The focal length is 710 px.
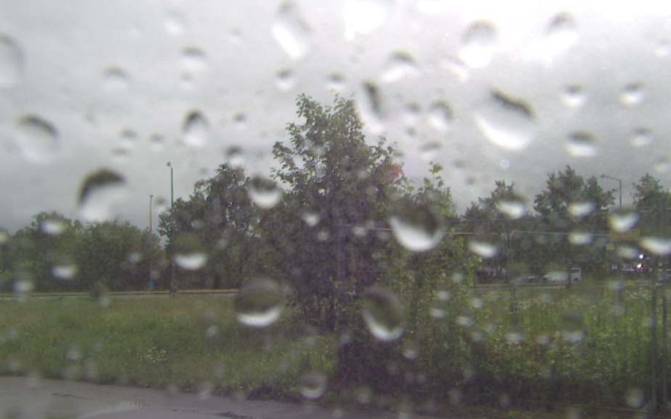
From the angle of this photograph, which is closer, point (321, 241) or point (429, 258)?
point (429, 258)

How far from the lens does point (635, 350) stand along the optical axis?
277 inches

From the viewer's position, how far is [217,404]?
791 cm

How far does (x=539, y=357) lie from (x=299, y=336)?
770 centimetres

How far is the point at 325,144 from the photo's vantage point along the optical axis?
1622 cm

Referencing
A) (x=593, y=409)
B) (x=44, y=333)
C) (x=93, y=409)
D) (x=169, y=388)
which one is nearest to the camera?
(x=593, y=409)

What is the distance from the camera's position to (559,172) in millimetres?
65733

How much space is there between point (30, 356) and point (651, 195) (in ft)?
213

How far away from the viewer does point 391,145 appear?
16833 millimetres

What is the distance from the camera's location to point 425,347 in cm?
873

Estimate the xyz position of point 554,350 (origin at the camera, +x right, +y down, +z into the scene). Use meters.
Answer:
(2.31, 1.43, 7.47)

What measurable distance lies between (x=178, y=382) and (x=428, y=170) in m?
4.07

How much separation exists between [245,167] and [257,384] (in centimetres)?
4884

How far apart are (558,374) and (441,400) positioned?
1248mm

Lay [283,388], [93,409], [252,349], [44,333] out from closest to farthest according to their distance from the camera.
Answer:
[93,409] < [283,388] < [252,349] < [44,333]

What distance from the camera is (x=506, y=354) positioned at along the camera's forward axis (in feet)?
25.2

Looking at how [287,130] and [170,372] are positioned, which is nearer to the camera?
[170,372]

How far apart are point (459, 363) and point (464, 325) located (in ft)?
1.74

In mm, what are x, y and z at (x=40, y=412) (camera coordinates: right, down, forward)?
(-3279, 2154, 7627)

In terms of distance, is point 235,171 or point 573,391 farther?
point 235,171

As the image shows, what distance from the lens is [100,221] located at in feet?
250

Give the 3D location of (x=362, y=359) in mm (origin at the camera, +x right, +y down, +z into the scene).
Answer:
(313, 1673, 8189)

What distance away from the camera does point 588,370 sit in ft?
23.6
